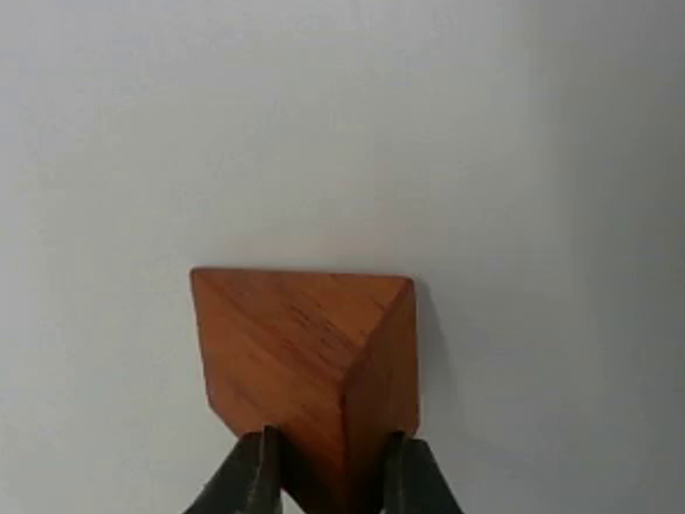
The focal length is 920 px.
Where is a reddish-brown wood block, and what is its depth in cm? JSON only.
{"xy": [309, 353], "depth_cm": 13.2}
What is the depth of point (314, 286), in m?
0.152
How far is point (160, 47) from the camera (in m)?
0.148
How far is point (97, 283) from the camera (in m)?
0.168
